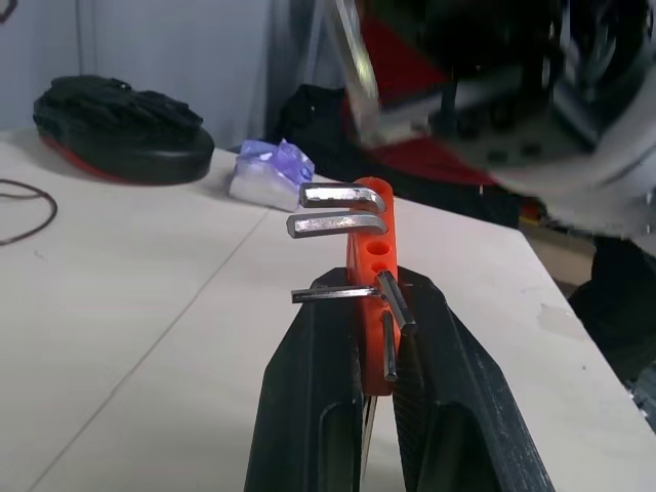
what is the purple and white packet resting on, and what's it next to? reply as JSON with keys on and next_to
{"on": "white table", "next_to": "black rounded case"}

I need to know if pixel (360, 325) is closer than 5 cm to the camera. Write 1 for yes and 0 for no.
0

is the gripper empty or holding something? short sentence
The gripper is closed on an object and holding it.

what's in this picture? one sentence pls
A black two-finger gripper holds an orange holder of hex keys above a white table, with a dark rounded case, a purple and white plastic packet and blurry equipment behind it.

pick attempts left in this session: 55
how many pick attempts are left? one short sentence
There are 55 pick attempts left.

